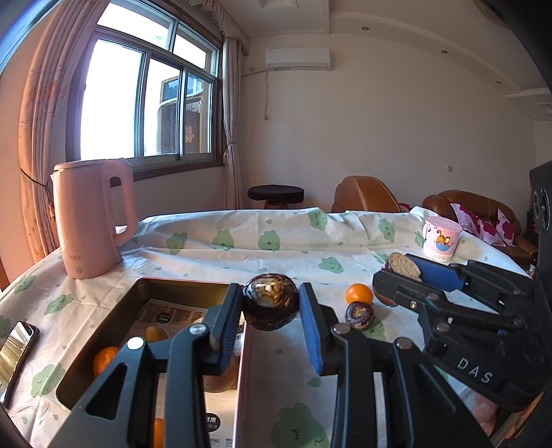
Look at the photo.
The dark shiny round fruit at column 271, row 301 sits 11.3 cm from the camera.
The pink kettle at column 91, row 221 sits 27.7 cm from the camera.
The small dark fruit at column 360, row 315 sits 21.6 cm from the camera.
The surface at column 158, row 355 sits 6.5 cm from the camera.
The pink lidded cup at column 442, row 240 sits 35.5 cm from the camera.
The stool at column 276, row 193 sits 204.8 cm from the camera.
